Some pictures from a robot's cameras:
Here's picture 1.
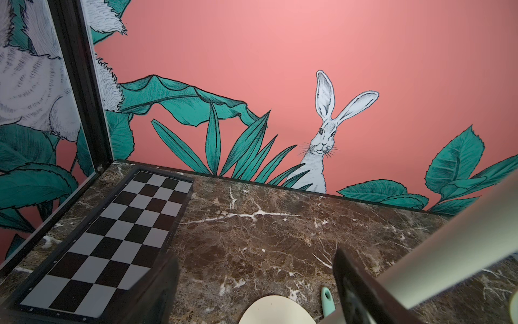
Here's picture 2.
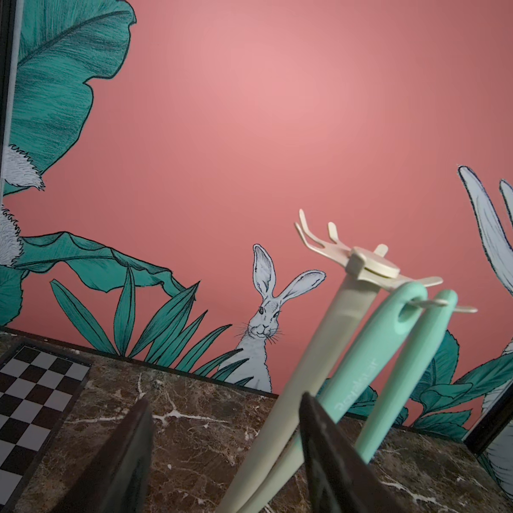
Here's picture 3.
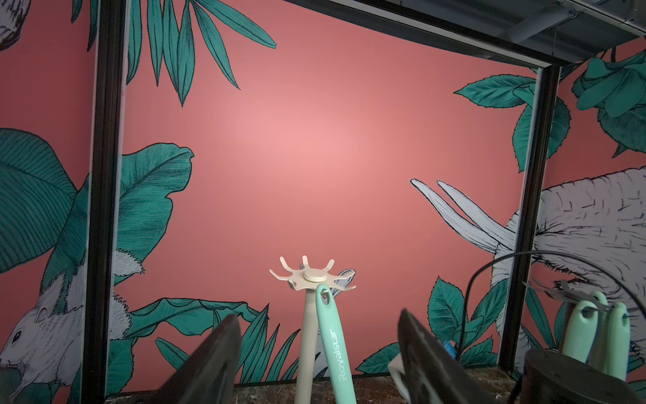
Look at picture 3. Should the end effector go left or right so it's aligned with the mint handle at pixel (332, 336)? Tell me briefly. Right.
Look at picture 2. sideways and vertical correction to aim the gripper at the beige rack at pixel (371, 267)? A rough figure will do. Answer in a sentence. Slide 8cm to the right and 1cm up.
